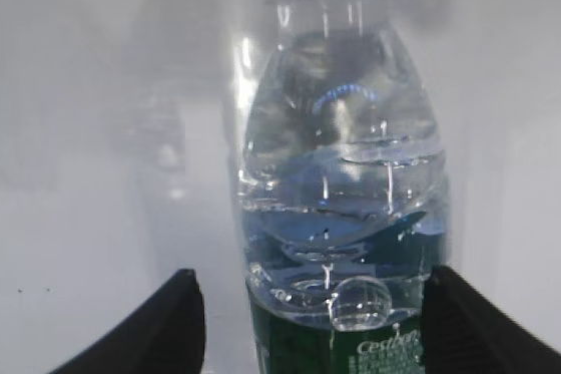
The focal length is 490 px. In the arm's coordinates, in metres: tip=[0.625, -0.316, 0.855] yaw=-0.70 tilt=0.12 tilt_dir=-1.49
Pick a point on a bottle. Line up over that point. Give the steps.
Bottle: at (332, 343)
Spot straight below the gripper: (310, 276)
Offset right in the picture ~ 0.006 m
Offset up in the picture ~ -0.018 m
Picture right, in the arm's axes = (cos(yaw), sin(yaw)) = (cos(-0.70), sin(-0.70)) = (0.765, -0.644)
Picture up, in the arm's axes = (-sin(yaw), cos(yaw)) = (0.644, 0.765)
Move = offset right * picture right + offset up * picture up = 0.006 * (0.765, -0.644) + (-0.018) * (0.644, 0.765) = (-0.007, -0.018) m
Target = tip + move = (0.625, -0.316) + (-0.007, -0.018) = (0.618, -0.334) m
Distance to move = sqrt((-0.007)**2 + (-0.018)**2) = 0.019 m
Lined up before moving (within 0.02 m)? 0.019 < 0.02, so yes
